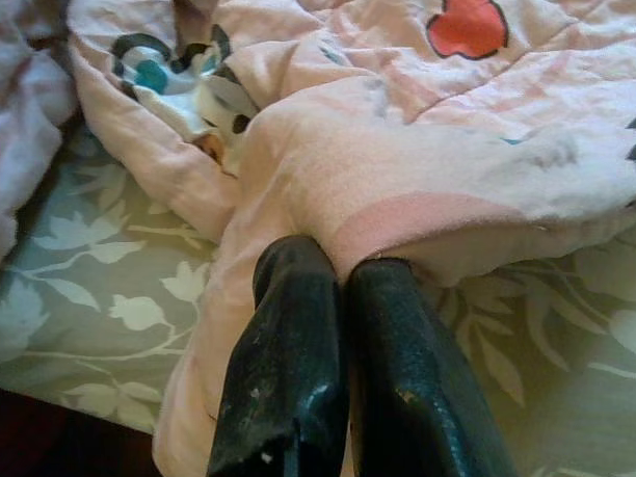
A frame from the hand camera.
**What distance separates the quilt at (401, 187) from the camera?
A. 0.699 meters B. 0.090 meters C. 0.353 meters D. 0.178 meters**
B. 0.090 meters

**is the point at (250, 144) behind the point at (52, 386) depth-wise
A. No B. Yes**
A. No

**Give me the direct distance from the grey leaf-patterned sheet at (120, 300) to the quilt at (401, 187).
A. 0.214 meters B. 0.116 meters**
A. 0.214 meters

**Estimate the distance between the camera and the point at (266, 230).
A. 0.123 meters B. 0.070 meters C. 0.214 meters**
A. 0.123 meters

